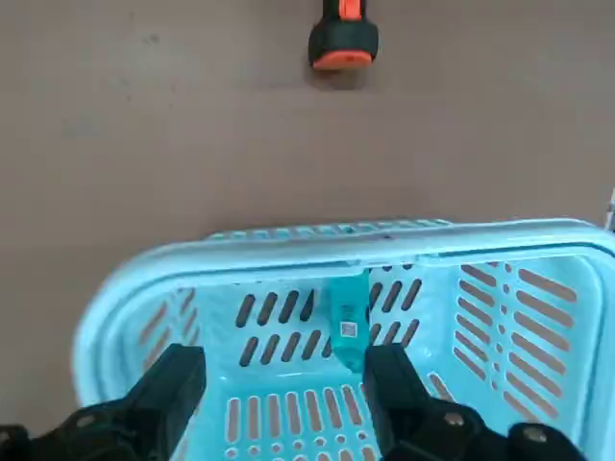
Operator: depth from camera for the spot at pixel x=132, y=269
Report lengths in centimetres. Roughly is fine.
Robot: 17 cm.
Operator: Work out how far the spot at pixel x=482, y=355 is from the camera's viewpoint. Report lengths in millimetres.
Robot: Around 351 mm.
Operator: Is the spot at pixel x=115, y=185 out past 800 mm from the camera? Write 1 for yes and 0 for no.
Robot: 0
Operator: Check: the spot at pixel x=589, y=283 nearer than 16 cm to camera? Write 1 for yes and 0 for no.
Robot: 0
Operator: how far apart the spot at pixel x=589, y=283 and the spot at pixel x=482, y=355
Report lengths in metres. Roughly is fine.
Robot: That's roughly 0.15 m.
